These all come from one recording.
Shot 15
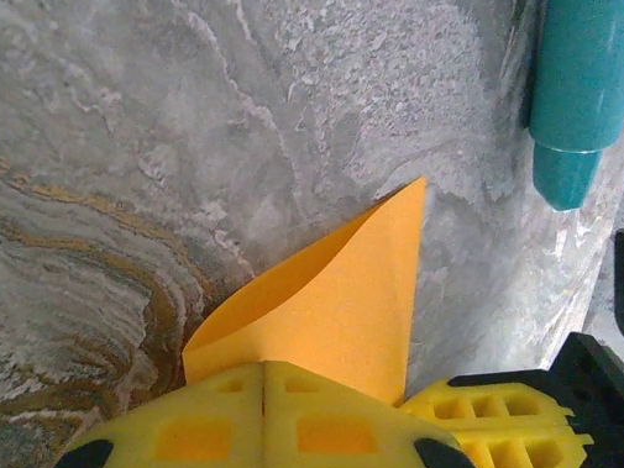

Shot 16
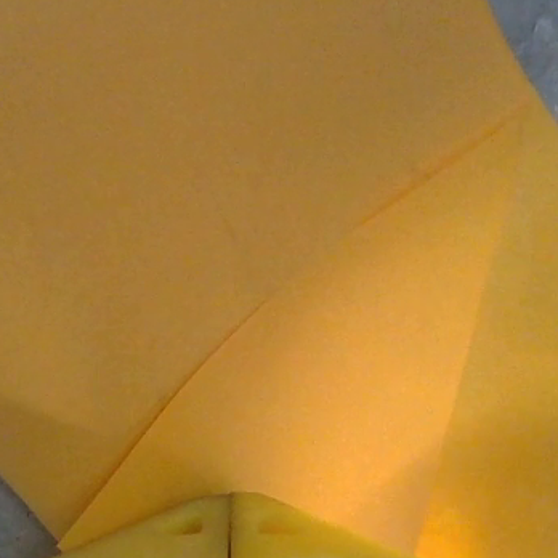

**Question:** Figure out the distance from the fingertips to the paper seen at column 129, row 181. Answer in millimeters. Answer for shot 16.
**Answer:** 53 millimeters

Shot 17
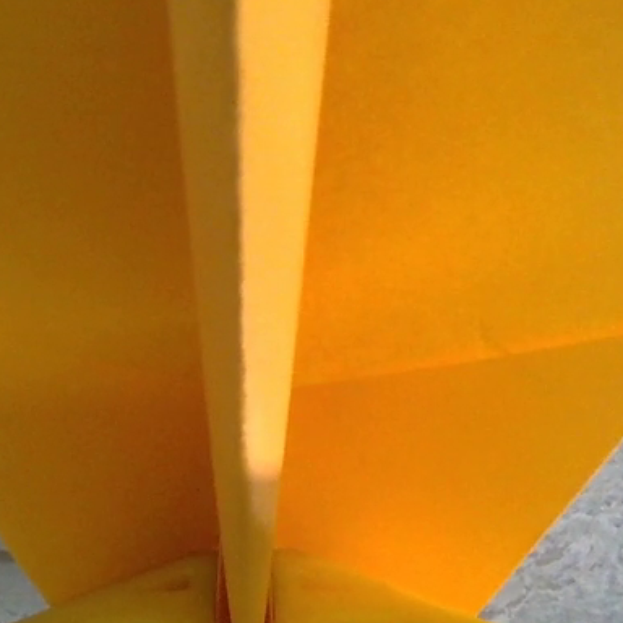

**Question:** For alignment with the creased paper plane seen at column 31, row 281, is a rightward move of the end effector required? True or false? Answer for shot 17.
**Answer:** false

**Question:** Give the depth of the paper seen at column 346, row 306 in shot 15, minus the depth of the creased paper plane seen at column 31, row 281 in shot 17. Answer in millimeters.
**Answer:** 62 millimeters

